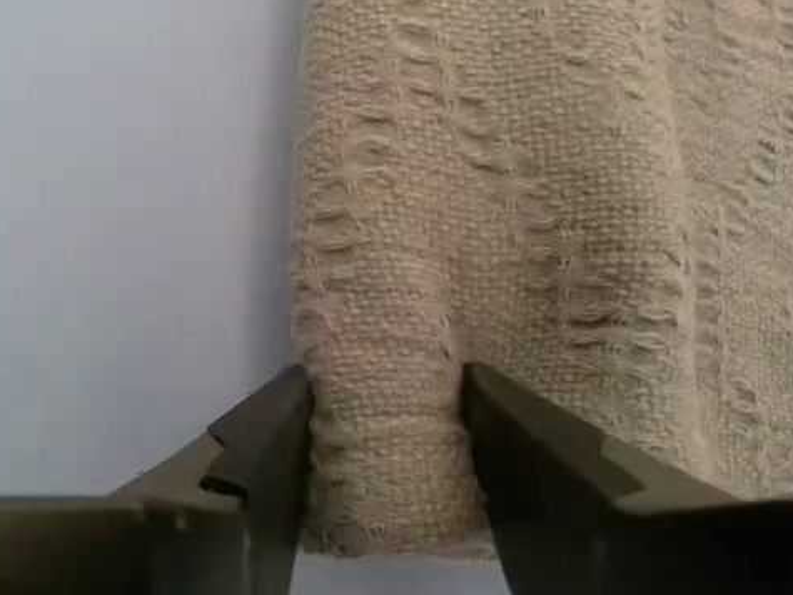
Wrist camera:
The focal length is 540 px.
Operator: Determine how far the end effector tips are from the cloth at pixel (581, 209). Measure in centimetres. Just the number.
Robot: 5.5
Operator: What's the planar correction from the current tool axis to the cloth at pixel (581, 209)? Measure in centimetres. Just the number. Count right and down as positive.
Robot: 4.1, -3.3
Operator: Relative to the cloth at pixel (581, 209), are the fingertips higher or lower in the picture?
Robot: lower
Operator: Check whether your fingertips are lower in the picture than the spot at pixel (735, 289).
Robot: yes
